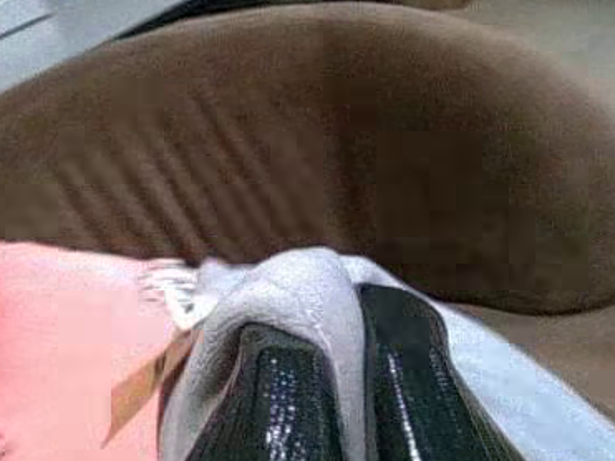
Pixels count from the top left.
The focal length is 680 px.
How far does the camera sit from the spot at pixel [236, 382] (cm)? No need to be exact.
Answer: 7 centimetres
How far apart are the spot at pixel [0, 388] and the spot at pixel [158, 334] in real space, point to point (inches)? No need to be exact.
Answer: 5 inches
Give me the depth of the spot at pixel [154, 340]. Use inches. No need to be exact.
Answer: 22 inches
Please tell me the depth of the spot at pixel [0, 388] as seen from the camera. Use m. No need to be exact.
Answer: 0.53 metres
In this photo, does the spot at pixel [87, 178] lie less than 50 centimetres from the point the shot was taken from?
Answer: no
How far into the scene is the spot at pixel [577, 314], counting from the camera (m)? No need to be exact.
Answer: 0.70 metres
